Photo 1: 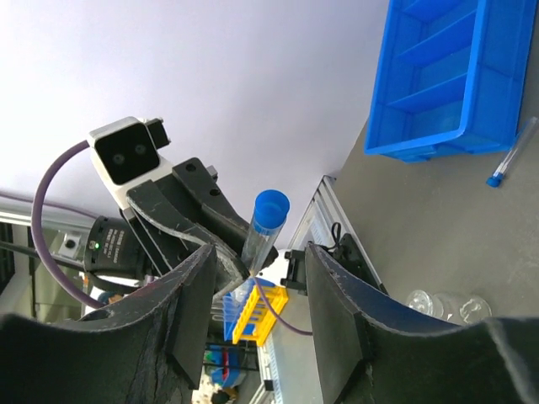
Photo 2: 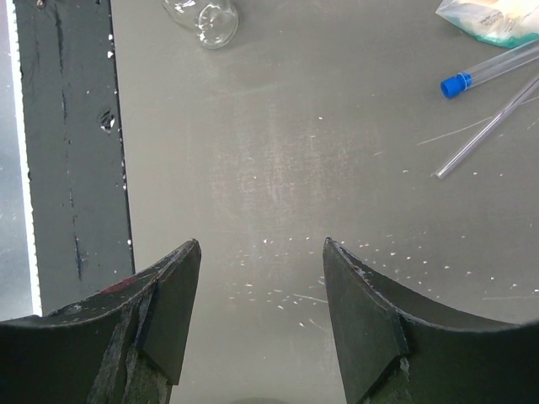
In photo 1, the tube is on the right.
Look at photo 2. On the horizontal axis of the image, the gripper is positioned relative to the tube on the left.
